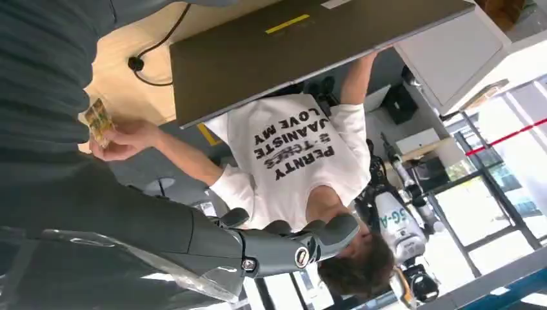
<question>What distance is the spot at <502, 64> from the camera at?</question>
<answer>44.0 centimeters from the camera.</answer>
<question>Checking: how far is the spot at <164, 17> from my camera right now?</question>
<answer>Looks like 41.7 centimeters.</answer>
<question>What's the distance to the spot at <114, 121> from the camera position?</question>
<answer>Around 58.0 centimeters.</answer>
<question>Relative to the camera, is the spot at <202, 90> farther off than the spot at <424, 296>? Return a boolean.</question>
<answer>False</answer>
<question>Depth estimate for the spot at <240, 19>, please.</question>
<answer>Maybe 46.0 centimeters.</answer>
<question>What's the depth of the spot at <411, 125> in this frame?</question>
<answer>It's about 280.0 centimeters away.</answer>
